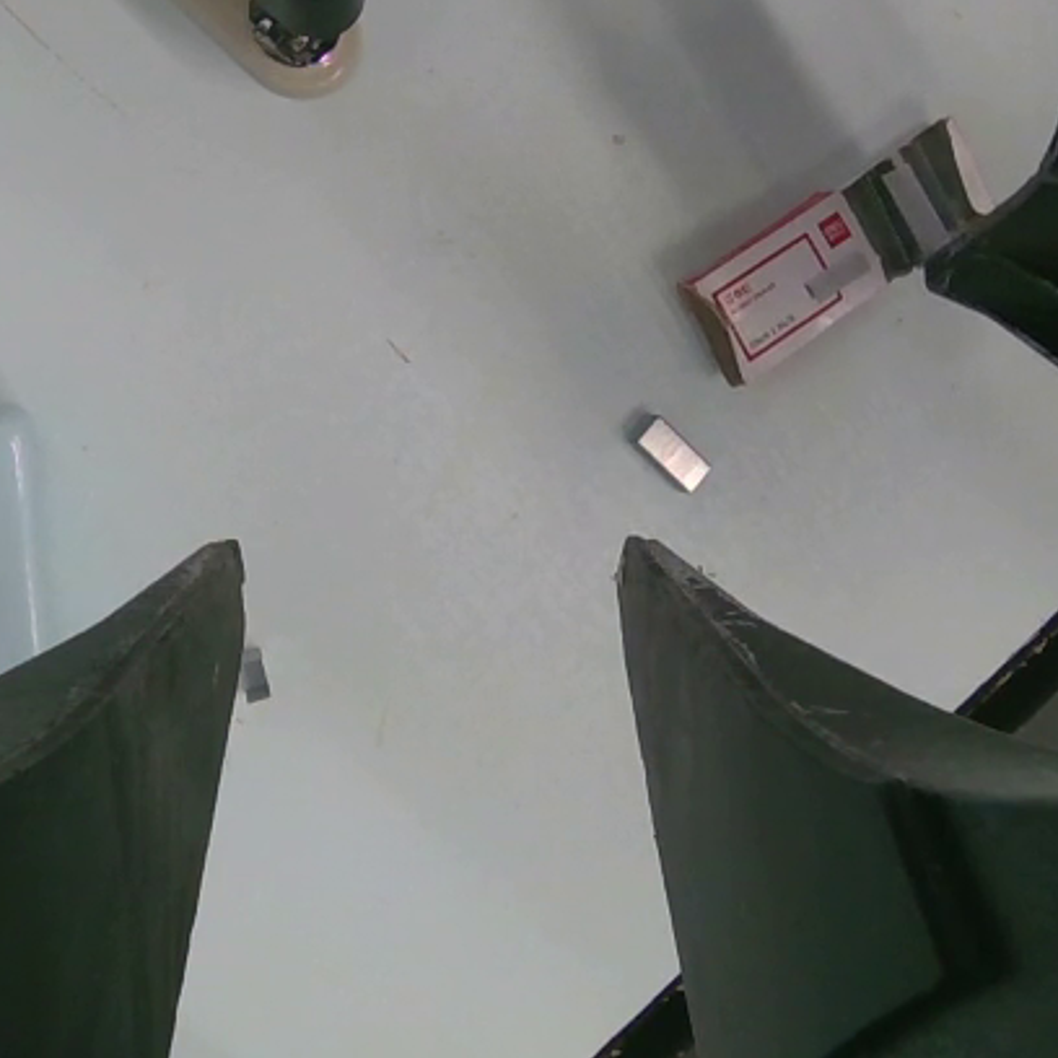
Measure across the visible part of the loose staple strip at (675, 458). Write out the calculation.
True span ≈ 2.7 cm
Endpoints: (645, 427), (698, 481)
Apparent span = √((698 − 645)² + (481 − 427)²) = 76 px
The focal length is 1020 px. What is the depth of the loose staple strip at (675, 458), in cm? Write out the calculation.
Distance from the camera = focal length × true span ÷ apparent span = 1020 × 2.7 ÷ 76 = 36.2 cm
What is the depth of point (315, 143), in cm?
32.6
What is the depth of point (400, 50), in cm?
32.7
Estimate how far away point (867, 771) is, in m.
0.073
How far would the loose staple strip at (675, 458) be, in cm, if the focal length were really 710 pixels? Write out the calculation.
Distance from the camera = focal length × true span ÷ apparent span = 710 × 2.7 ÷ 76 = 25.2 cm
